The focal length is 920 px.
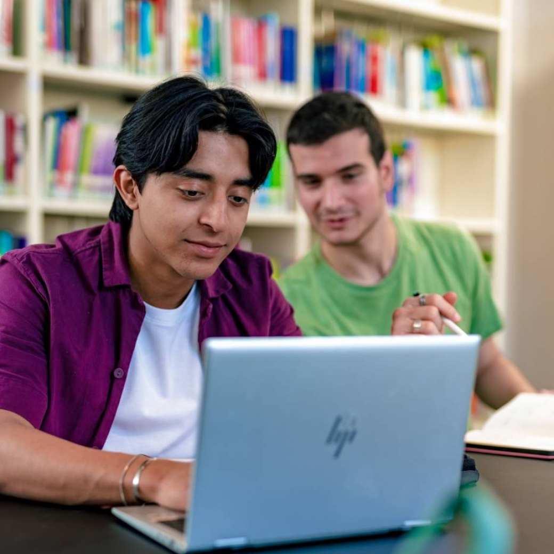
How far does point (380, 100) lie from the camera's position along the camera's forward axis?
3436 millimetres

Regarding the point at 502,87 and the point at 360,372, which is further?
the point at 502,87

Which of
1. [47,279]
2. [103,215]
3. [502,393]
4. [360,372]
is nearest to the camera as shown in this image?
[360,372]

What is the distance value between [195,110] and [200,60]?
5.36ft

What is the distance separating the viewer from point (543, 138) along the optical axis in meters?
3.79

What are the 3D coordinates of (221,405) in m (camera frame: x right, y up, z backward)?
(-0.05, -0.11, -0.81)

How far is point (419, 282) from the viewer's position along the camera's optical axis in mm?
2326

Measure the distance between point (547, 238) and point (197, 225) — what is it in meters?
2.66

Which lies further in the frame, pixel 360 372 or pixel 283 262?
pixel 283 262

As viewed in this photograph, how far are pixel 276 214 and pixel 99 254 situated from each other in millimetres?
1652

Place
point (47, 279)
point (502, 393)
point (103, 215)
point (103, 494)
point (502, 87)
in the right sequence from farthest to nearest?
point (502, 87), point (103, 215), point (502, 393), point (47, 279), point (103, 494)

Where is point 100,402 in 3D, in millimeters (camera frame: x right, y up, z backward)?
(-272, -194, -1421)

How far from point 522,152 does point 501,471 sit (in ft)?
9.01

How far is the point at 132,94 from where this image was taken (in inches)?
120

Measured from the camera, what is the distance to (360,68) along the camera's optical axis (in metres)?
3.36

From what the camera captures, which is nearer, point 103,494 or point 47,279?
point 103,494

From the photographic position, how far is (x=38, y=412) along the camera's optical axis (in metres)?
1.30

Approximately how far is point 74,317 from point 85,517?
0.44 m

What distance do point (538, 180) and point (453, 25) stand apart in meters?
0.73

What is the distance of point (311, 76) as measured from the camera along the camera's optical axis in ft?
10.7

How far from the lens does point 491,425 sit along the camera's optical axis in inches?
65.5

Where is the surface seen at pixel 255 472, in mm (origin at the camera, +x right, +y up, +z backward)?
(-19, -179, -842)

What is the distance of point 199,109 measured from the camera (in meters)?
1.38
